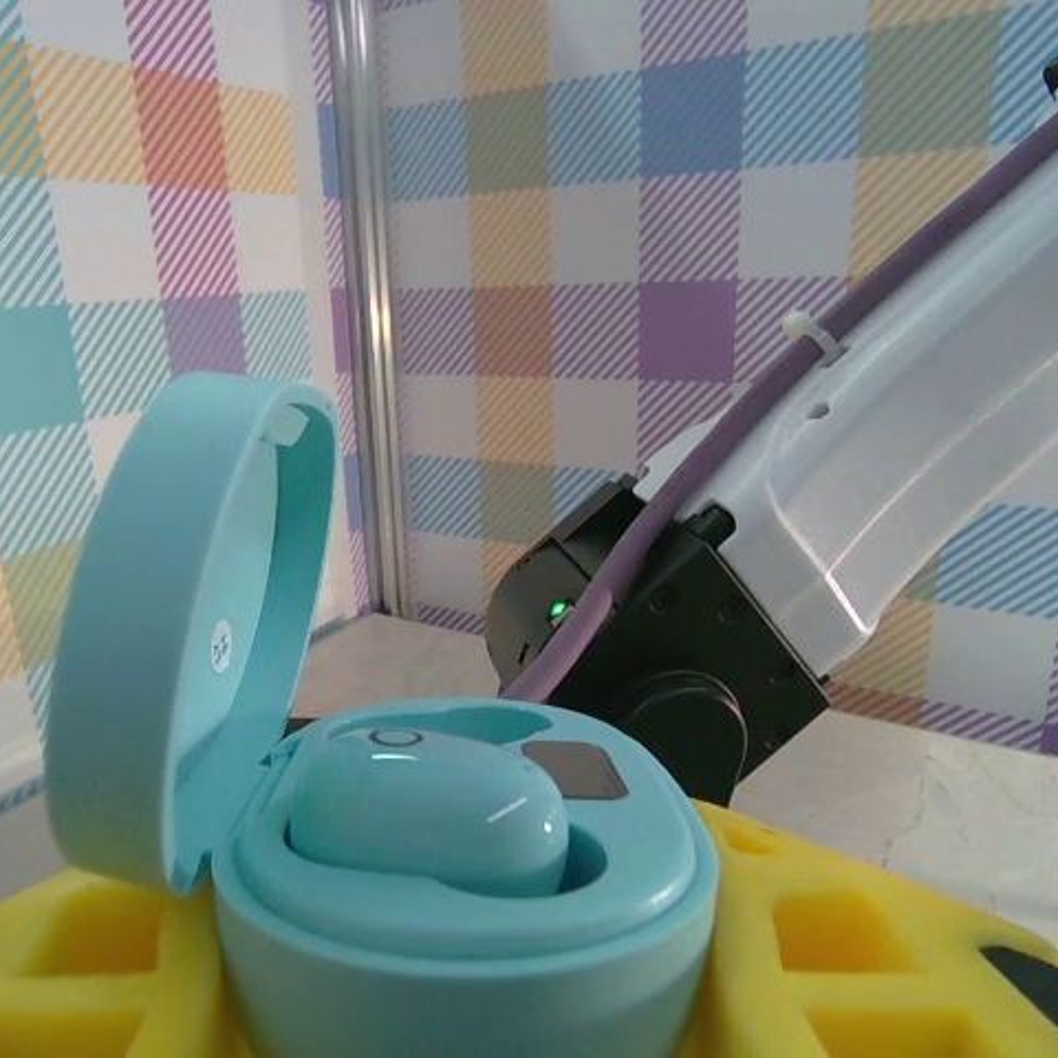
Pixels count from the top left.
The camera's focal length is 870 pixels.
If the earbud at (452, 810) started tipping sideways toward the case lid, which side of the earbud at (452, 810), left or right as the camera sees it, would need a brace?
left
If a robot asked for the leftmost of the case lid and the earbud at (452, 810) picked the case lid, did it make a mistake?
no
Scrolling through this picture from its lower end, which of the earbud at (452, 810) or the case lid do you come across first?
the earbud
